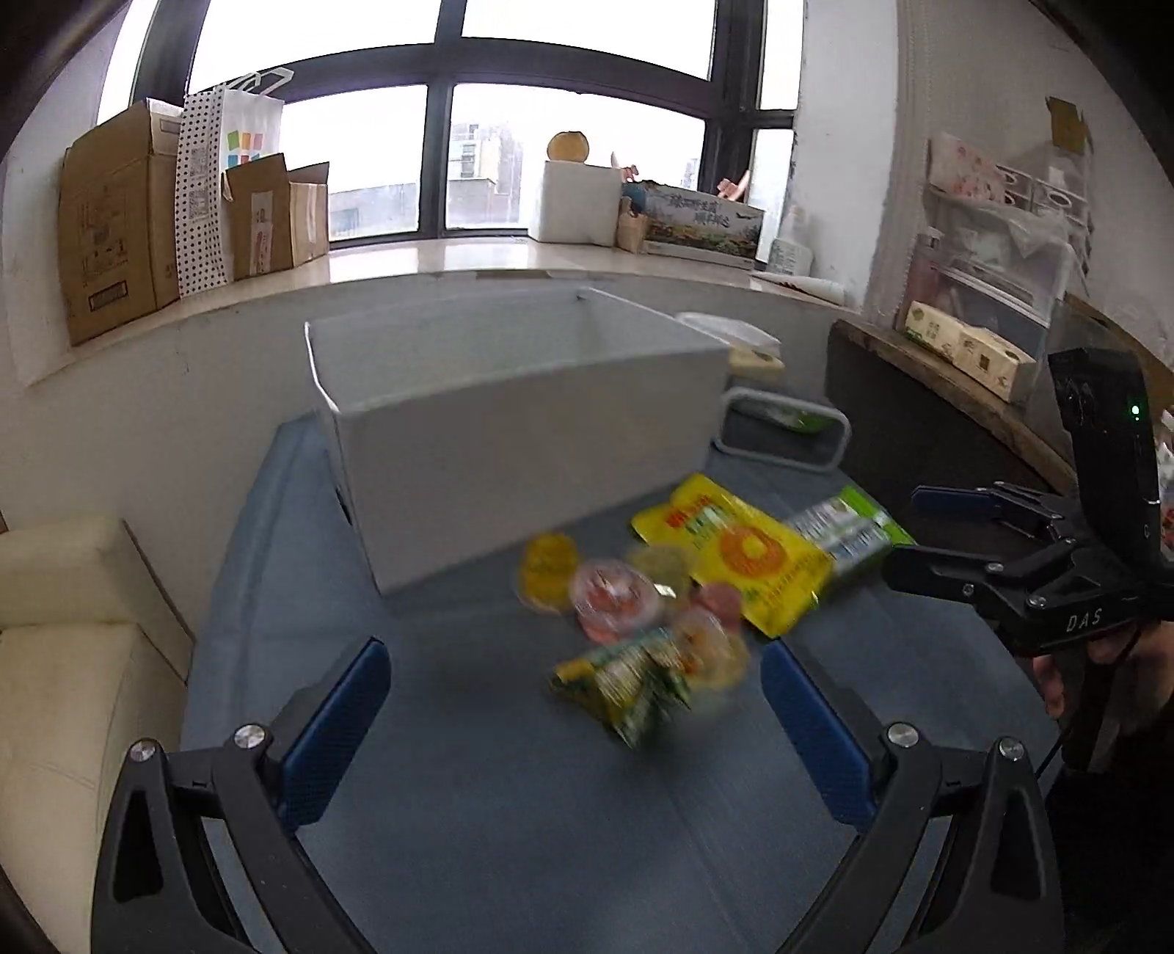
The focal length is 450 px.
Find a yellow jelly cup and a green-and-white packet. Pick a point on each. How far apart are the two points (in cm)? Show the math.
Yellow jelly cup: pixel (548, 569), depth ~ 25.4 cm
Green-and-white packet: pixel (852, 524), depth ~ 31.7 cm
Gap in the image plane ~ 23.9 cm
Depth gap = 31.7 - 25.4 = 6.3 cm
Straight-line distance = sqrt(gap in the image plane**2 + depth gap**2) = sqrt(23.9**2 + 6.3**2) = 24.7 cm
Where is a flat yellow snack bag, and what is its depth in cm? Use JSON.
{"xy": [740, 555], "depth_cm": 28.1}
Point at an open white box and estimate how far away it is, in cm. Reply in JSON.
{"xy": [513, 418], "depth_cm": 24.1}
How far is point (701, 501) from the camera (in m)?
0.32
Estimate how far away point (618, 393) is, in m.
0.28
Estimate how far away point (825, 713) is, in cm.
7.6
